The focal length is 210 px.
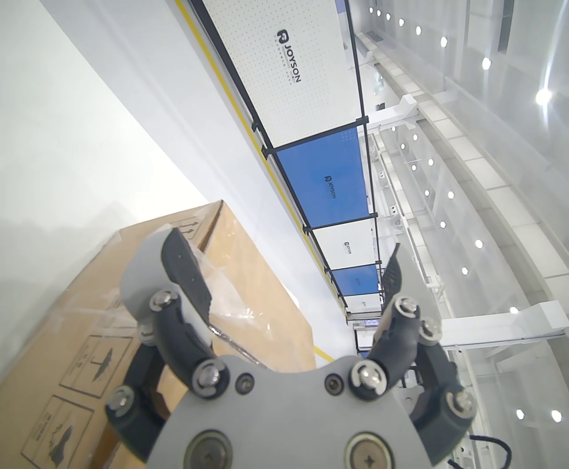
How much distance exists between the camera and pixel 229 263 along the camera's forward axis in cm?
17.1

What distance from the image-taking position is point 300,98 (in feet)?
6.471

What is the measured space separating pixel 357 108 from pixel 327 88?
34.8cm

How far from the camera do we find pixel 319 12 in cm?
147.3

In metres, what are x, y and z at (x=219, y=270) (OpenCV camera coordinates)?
(-0.052, 0.027, 0.155)

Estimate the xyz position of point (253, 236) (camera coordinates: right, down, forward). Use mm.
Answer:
(-324, 13, 1901)

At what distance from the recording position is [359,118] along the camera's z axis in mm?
2087

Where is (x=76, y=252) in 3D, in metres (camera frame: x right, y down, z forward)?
(-0.231, 0.019, 0.216)

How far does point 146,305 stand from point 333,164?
2.644 meters

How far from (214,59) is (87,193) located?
2.087 metres

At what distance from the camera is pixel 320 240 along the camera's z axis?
3612mm

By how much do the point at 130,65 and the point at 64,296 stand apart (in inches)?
51.29

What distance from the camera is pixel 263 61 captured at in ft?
5.728

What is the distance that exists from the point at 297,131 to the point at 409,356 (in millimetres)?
2440

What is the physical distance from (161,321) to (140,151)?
33.7cm

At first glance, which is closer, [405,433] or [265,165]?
[405,433]

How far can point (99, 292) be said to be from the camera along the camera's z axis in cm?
17.4

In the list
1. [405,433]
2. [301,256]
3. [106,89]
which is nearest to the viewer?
[405,433]

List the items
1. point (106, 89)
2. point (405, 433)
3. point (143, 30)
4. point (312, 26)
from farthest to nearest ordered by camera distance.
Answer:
point (312, 26) > point (143, 30) > point (106, 89) > point (405, 433)

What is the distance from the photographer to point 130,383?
6.8 cm

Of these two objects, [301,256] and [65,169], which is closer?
[65,169]

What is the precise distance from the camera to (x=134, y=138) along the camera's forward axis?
299mm
